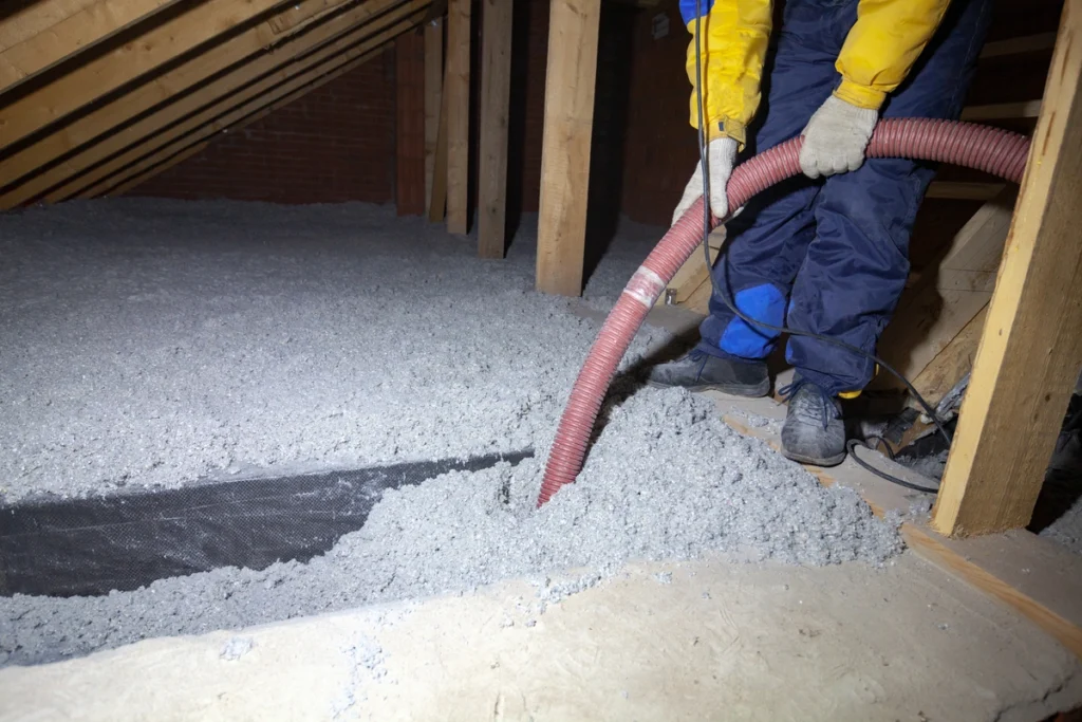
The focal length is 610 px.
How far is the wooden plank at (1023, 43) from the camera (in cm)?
163.0
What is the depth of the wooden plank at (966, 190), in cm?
170.8
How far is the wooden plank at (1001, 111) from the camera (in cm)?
157.8
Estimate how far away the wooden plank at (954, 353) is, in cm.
165.2
